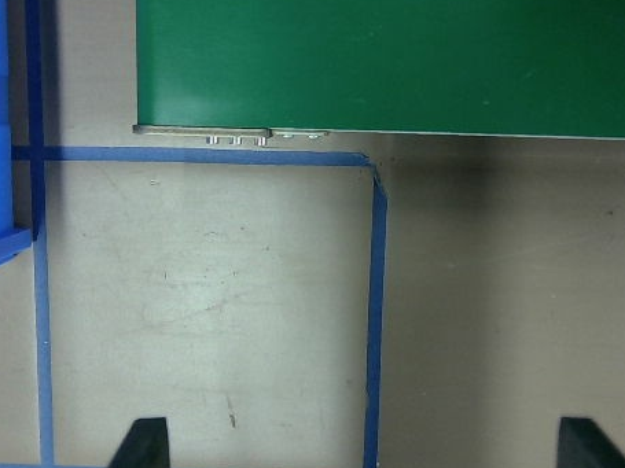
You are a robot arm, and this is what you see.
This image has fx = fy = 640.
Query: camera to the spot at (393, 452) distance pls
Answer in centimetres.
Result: Around 47.8 cm
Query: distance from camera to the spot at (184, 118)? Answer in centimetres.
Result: Around 36.8 cm
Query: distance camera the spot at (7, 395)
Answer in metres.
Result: Around 0.477 m
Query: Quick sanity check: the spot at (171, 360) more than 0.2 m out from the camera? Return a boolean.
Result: True
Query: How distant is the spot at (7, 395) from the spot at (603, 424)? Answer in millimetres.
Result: Around 438 mm
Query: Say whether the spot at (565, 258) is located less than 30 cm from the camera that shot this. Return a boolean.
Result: False
